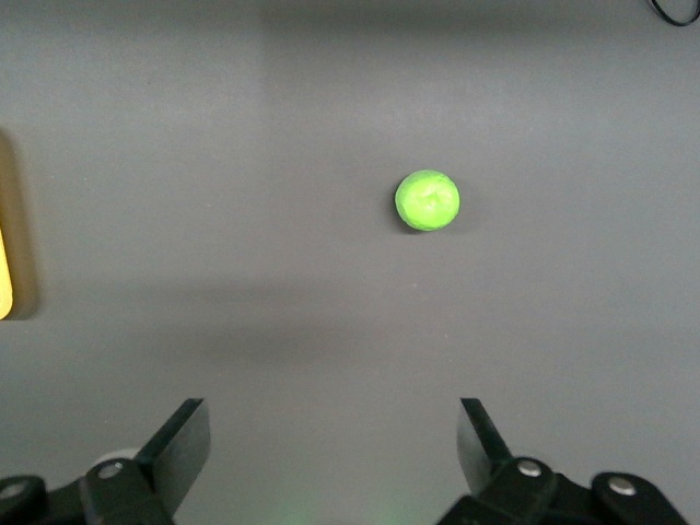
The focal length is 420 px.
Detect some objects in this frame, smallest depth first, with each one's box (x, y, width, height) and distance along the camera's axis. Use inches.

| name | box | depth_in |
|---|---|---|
| green ball | [395, 170, 65, 61] | 18.9 |
| yellow object | [0, 231, 12, 88] | 21.7 |

